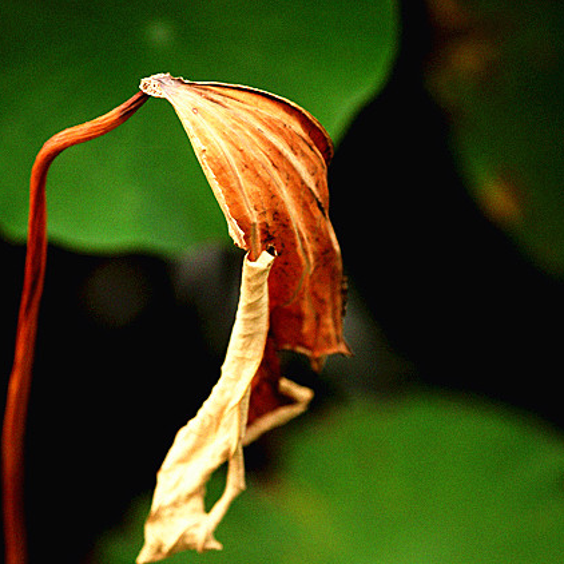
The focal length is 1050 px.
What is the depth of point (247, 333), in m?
0.380
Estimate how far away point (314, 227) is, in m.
0.411
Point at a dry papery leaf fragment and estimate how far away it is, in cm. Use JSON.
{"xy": [273, 290], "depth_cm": 41.7}
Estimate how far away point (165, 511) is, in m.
0.391
